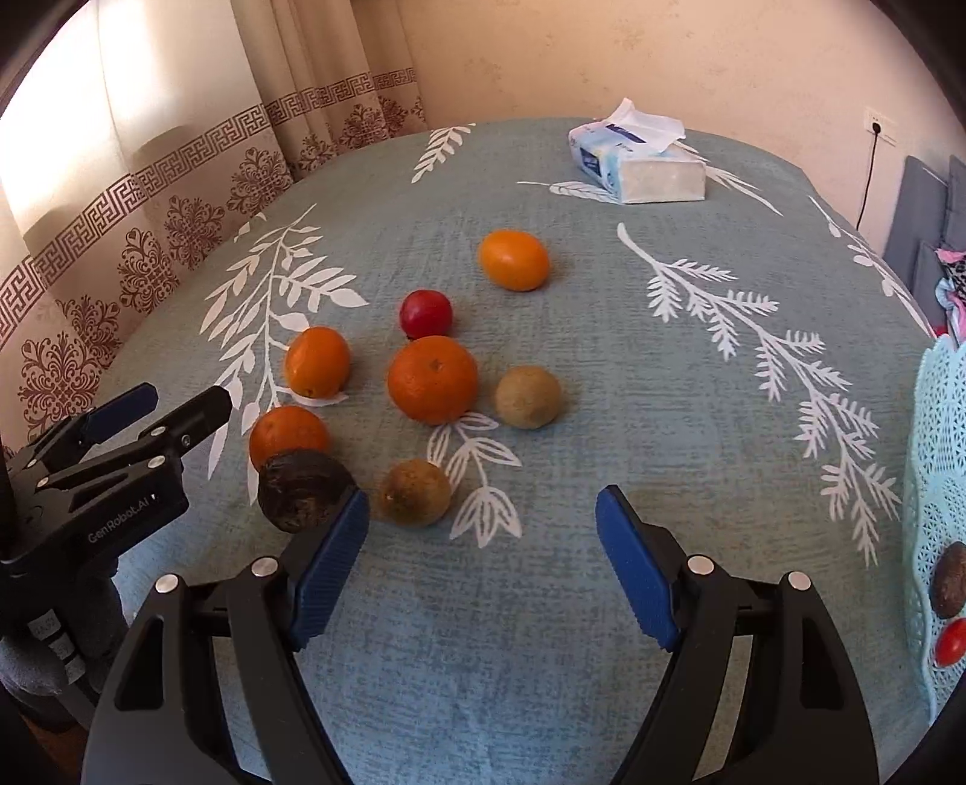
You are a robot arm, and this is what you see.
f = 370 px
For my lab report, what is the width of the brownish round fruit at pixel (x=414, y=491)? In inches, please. 1.0 in.
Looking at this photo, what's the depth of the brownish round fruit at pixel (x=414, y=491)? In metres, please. 0.129 m.
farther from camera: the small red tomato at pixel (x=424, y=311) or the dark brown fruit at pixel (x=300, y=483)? The small red tomato.
